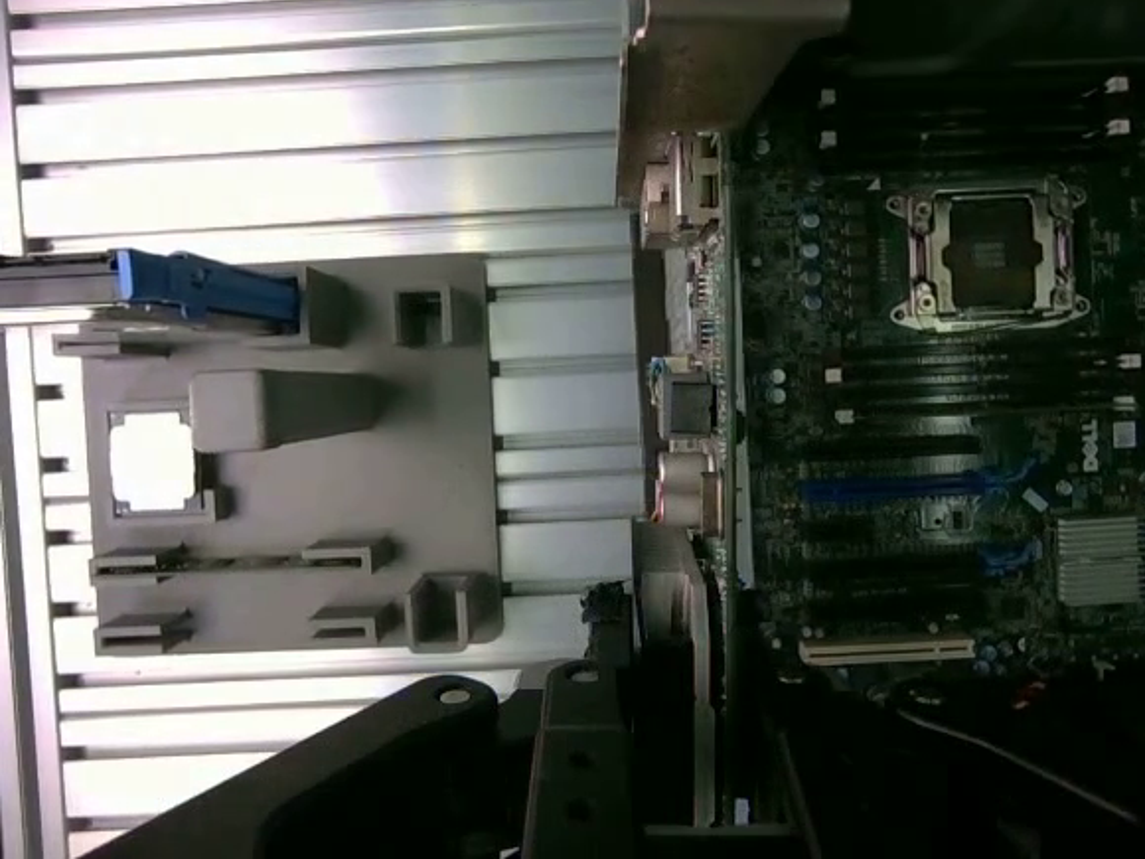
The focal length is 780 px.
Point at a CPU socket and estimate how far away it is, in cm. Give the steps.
Position in the image: (990, 241)
Opposite edges: (908, 259), (1070, 252)
Size in the image = sqrt((1070 - 908)^2 + (259 - 252)^2) = 162 px
True size: about 8.2 cm
Distance = focal length * true size / size in the image = 780 * 8.2 / 162 = 39.5 cm
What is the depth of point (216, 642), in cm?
41.6
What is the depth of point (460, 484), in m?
0.414
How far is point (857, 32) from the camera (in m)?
0.338
